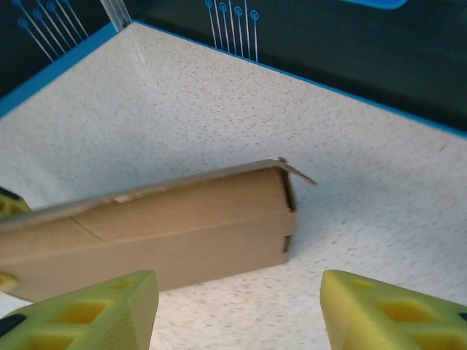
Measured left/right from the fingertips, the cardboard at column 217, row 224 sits 1.5 cm to the left.
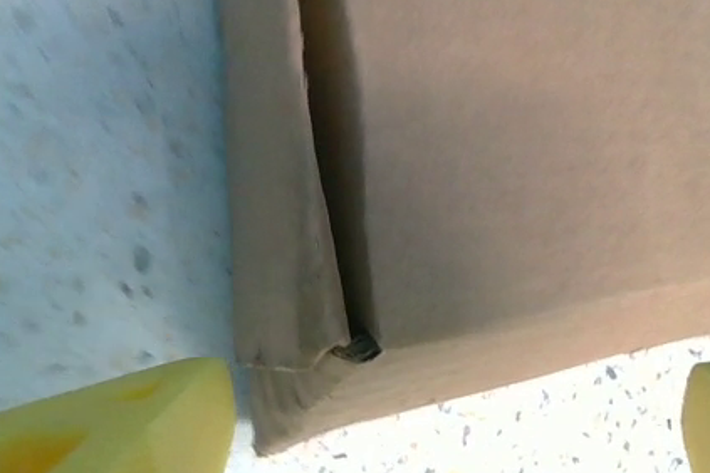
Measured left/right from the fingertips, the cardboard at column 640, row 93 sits 4.1 cm to the right.
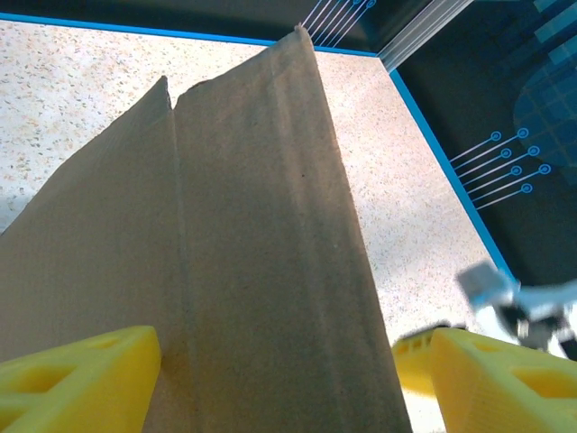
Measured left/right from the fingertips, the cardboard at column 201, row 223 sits 2.7 cm to the left.
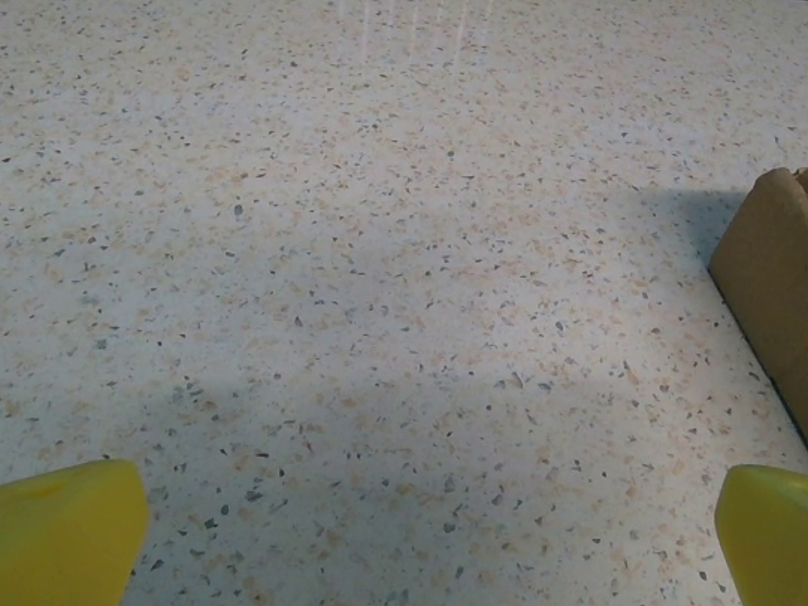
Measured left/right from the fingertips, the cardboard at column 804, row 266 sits 11.9 cm to the right.
